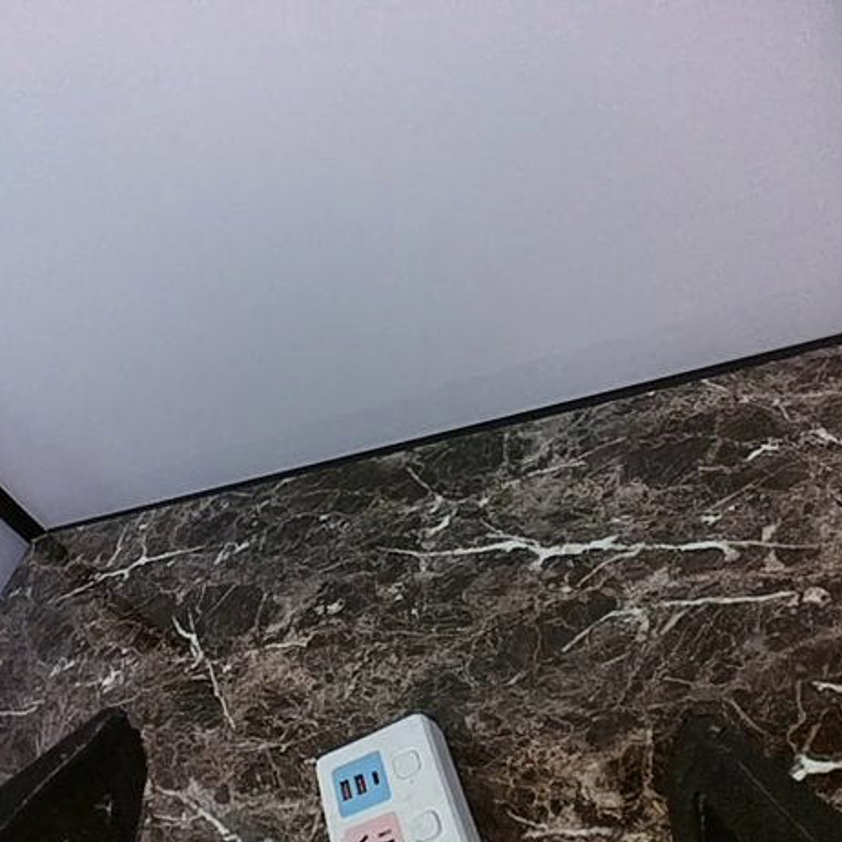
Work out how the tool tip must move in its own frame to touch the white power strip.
It's 0.8 cm to the left, 22.6 cm down and 13.4 cm forward.
